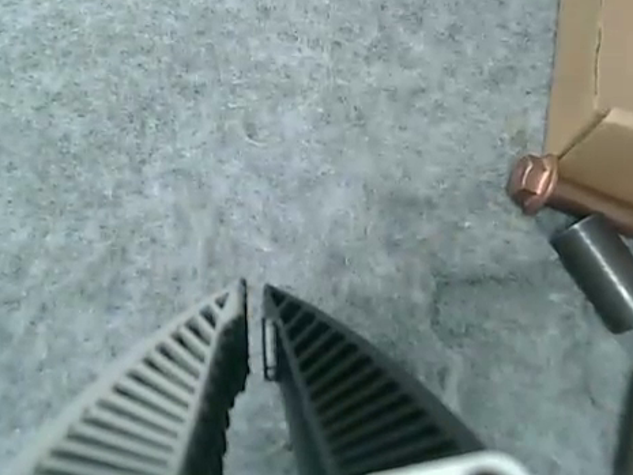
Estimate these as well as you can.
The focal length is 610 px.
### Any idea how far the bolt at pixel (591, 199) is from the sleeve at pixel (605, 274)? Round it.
Approximately 1 in.

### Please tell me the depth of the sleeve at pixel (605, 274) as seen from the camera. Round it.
The depth is 7 in.

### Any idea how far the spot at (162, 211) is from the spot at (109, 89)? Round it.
roughly 2 in

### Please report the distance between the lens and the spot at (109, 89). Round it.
Roughly 8 in.

